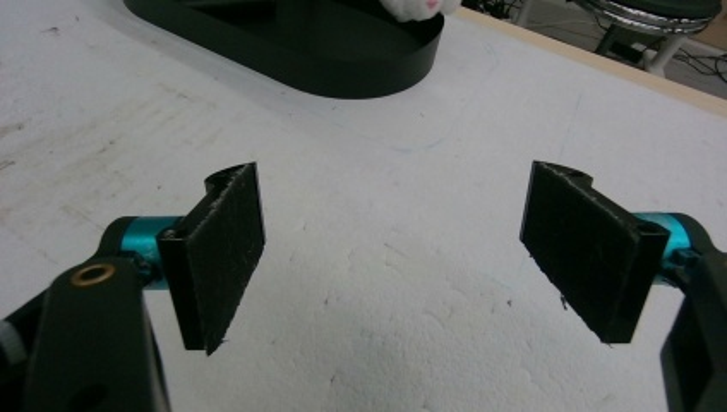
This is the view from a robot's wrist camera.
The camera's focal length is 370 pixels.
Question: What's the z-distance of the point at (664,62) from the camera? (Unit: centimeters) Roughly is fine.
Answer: 151 cm

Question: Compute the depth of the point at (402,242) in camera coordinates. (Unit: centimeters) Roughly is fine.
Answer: 19 cm

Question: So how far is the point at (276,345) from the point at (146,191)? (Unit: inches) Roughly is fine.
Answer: 4 in

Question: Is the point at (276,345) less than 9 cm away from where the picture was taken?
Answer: No

